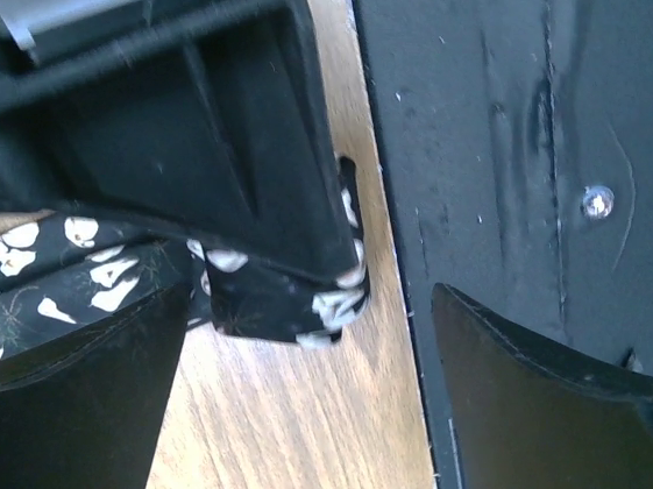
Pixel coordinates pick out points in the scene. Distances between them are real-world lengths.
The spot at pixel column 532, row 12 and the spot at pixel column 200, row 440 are 21 cm apart.
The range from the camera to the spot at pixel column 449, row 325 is 13 cm.
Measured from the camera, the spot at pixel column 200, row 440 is 20 cm away.
